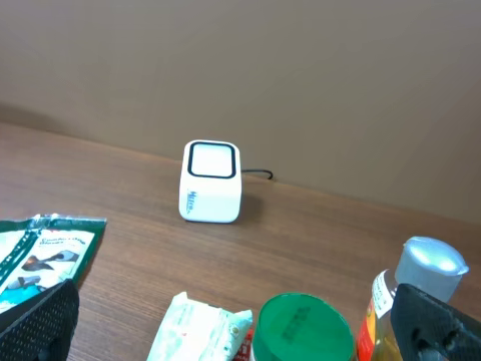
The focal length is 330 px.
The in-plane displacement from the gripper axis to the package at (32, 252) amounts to 22.6 cm left and 15.0 cm down.
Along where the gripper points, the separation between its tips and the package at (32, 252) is 21.7 cm.
